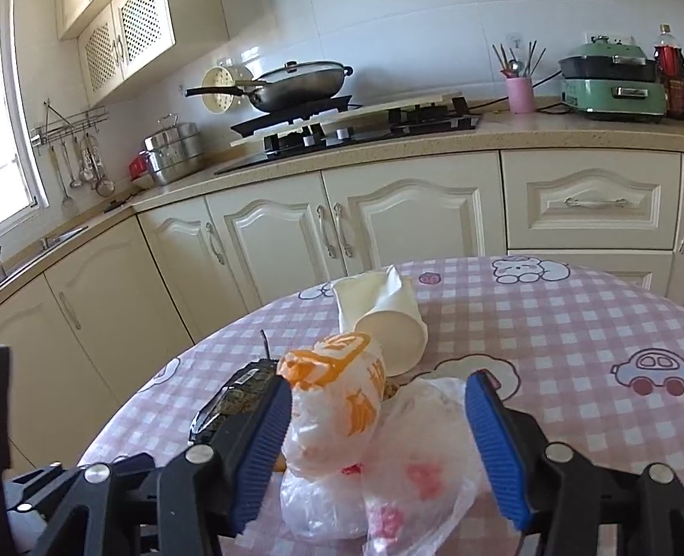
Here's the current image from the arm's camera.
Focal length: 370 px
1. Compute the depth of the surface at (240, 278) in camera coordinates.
113.9 cm
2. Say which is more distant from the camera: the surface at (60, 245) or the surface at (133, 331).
the surface at (133, 331)
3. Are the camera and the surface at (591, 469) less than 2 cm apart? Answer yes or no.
no
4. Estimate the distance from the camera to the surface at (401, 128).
90.8 cm
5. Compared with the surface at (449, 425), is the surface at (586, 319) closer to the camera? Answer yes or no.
no
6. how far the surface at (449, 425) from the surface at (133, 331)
133.6 cm
